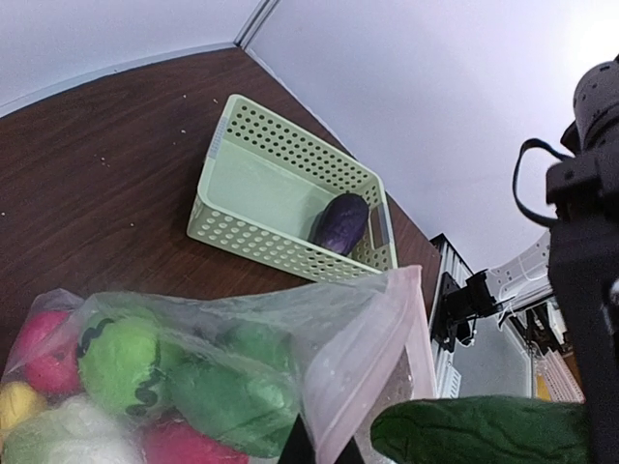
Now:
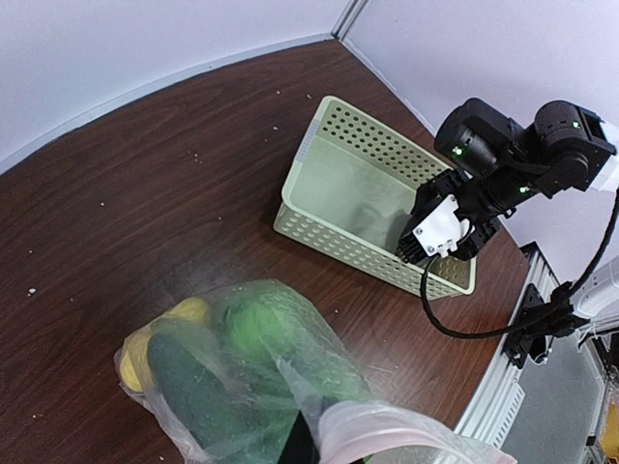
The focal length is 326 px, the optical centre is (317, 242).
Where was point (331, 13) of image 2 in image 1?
[236, 20]
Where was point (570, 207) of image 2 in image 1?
[474, 196]
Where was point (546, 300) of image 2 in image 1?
[462, 285]
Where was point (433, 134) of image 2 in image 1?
[335, 137]
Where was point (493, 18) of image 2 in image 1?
[397, 24]
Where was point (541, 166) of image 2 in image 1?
moved
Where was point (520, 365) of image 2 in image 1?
[451, 349]
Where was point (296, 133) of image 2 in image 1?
[204, 137]
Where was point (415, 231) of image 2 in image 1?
moved
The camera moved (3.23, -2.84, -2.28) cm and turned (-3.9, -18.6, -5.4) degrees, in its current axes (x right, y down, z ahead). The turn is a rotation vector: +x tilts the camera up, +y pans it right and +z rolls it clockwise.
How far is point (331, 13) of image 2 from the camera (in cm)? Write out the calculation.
Same point in image 1: (236, 20)
Lens distortion: too large to triangulate
Depth by eye ~ 61.4 cm
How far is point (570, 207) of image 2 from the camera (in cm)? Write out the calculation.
Same point in image 1: (474, 196)
Lens distortion: too large to triangulate
Depth by eye ~ 57.0 cm
